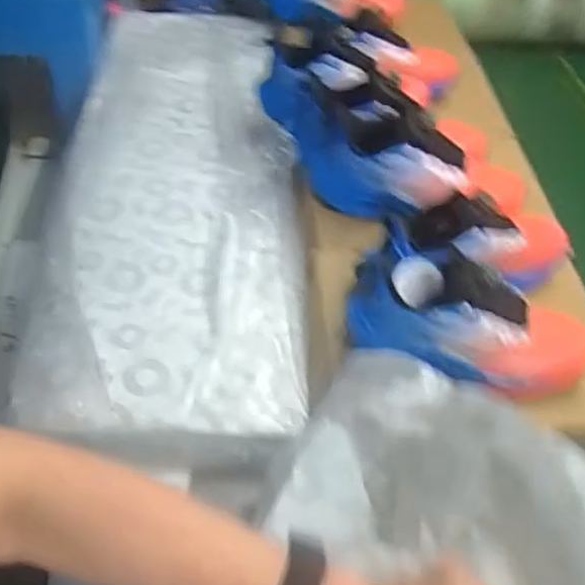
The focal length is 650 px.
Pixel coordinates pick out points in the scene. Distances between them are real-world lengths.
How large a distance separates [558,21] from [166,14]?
2.435 ft

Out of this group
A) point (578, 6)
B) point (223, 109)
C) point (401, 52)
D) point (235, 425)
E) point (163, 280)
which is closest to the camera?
point (235, 425)

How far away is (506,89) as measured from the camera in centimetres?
128.8

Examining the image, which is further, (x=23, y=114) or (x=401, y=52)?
(x=23, y=114)

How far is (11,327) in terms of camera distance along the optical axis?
83.7 centimetres

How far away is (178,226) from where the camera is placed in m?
0.82

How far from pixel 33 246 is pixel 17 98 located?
309mm

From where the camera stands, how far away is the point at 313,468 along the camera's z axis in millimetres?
545

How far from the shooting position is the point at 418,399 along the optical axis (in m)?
0.54

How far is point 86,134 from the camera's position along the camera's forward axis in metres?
0.94

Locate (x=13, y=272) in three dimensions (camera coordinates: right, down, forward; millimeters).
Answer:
(-396, -28, 905)

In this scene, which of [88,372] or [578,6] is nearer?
[88,372]

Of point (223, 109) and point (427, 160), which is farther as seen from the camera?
point (223, 109)

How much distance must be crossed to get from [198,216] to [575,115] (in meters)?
0.71

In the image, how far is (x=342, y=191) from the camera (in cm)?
81.4

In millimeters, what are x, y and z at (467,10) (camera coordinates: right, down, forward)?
(339, -550, 1361)

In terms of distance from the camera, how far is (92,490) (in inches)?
12.70

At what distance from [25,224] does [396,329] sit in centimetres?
62.3

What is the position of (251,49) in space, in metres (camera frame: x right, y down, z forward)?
(-0.072, -0.404, 1.122)

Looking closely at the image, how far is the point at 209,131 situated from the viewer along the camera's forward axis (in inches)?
38.35

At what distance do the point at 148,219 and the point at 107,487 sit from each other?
0.54 m

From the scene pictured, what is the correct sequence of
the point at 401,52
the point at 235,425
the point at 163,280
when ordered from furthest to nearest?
1. the point at 401,52
2. the point at 163,280
3. the point at 235,425

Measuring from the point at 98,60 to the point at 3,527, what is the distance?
2.850 feet
